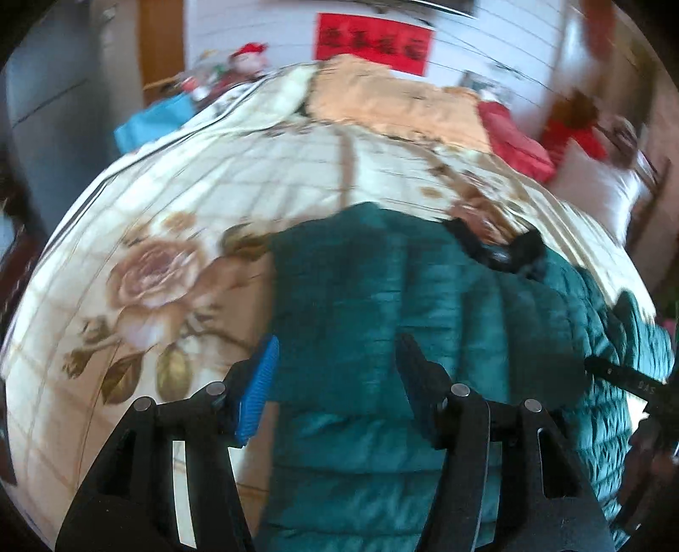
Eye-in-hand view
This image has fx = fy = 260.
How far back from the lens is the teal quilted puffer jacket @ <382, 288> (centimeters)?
Around 20.0 cm.
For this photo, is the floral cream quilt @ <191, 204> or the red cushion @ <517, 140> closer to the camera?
The floral cream quilt.
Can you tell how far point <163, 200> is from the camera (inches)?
Around 13.7 in.
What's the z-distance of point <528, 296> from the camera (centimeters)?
Around 20.7 cm.
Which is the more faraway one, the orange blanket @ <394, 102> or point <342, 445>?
The orange blanket @ <394, 102>.
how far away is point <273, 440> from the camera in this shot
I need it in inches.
Around 6.0 in.
